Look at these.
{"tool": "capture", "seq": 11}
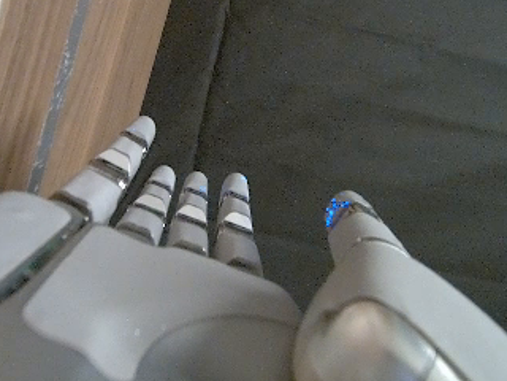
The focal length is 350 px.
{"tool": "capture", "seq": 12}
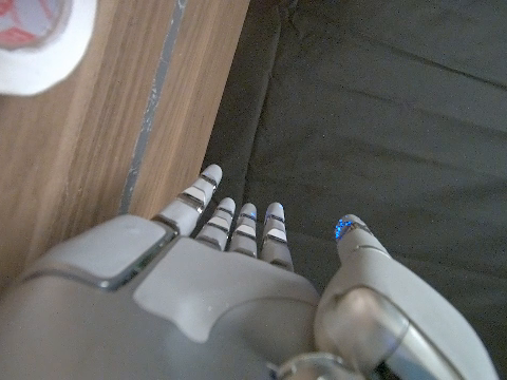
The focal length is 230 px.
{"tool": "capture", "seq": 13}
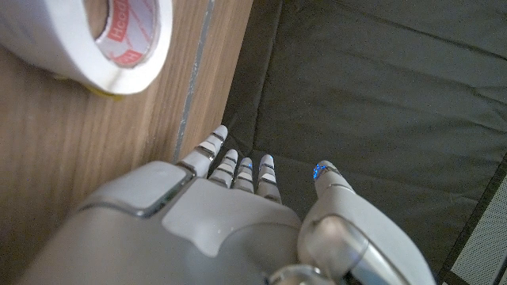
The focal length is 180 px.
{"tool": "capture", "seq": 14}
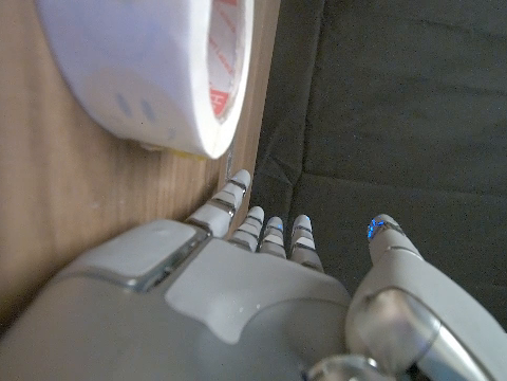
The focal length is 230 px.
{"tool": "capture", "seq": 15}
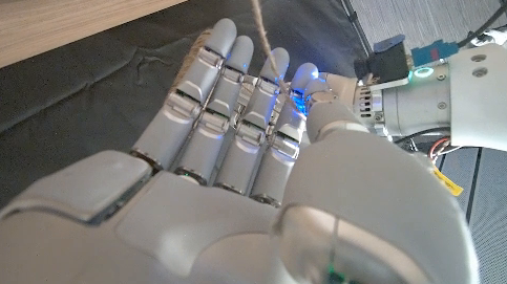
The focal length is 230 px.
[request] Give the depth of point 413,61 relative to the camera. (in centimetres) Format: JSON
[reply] {"value_cm": 19.5}
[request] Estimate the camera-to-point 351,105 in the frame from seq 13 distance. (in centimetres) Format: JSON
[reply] {"value_cm": 48.6}
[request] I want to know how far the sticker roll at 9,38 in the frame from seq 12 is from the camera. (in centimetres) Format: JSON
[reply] {"value_cm": 7.5}
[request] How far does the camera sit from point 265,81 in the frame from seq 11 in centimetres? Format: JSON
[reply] {"value_cm": 48.8}
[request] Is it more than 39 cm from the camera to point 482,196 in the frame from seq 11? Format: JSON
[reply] {"value": true}
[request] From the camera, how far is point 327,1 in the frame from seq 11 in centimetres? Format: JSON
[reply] {"value_cm": 48.7}
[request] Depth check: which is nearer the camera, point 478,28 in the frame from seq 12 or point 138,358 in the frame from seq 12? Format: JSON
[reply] {"value": "point 138,358 in the frame from seq 12"}
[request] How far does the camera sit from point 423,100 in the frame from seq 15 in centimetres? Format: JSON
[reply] {"value_cm": 19.8}
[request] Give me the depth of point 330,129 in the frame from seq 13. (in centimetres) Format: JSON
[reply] {"value_cm": 49.8}
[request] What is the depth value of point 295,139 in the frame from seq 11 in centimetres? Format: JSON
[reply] {"value_cm": 50.5}
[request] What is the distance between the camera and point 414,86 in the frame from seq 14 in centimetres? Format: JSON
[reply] {"value_cm": 41.1}
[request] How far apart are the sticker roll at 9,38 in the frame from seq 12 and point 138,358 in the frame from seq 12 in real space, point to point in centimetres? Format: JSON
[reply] {"value_cm": 9.3}
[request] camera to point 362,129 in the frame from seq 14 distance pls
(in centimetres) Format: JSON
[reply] {"value_cm": 45.3}
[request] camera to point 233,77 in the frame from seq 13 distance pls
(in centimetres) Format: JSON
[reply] {"value_cm": 47.1}
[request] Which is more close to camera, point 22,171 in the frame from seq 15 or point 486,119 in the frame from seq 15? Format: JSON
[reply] {"value": "point 486,119 in the frame from seq 15"}
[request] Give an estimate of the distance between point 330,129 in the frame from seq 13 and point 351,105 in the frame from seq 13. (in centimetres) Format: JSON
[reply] {"value_cm": 8.1}
